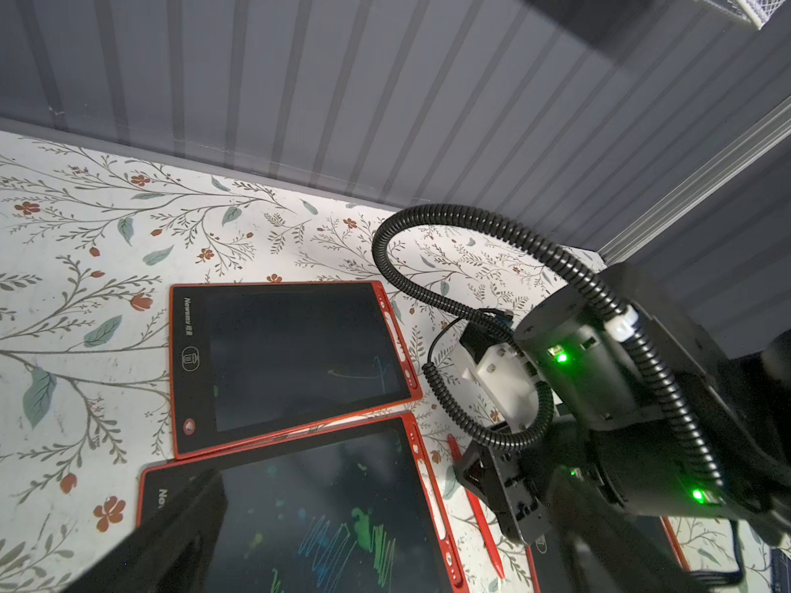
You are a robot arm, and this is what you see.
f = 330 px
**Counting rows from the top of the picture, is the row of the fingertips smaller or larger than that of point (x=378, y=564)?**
Smaller.

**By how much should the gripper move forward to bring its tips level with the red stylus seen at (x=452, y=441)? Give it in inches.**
6.9 inches.

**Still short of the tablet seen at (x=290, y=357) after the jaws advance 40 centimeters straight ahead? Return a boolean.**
False

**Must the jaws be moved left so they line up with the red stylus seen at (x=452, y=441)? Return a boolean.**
False

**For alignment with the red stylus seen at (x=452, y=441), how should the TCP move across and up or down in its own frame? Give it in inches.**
Right by 2.7 inches / down by 7.4 inches.

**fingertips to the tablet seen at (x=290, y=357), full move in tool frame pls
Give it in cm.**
Left by 8.7 centimeters / down by 10.1 centimeters / forward by 19.2 centimeters.

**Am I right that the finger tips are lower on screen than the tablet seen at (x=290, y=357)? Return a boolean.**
True.

